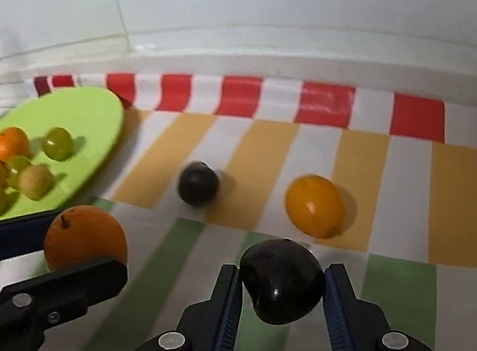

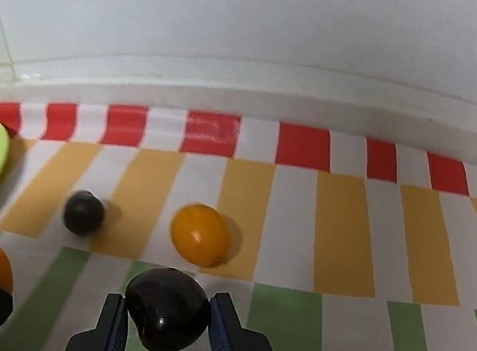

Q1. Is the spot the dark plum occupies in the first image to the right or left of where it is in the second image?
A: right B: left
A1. A

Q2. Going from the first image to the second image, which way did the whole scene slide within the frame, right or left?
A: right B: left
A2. B

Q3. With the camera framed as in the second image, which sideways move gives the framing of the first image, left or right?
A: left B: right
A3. A

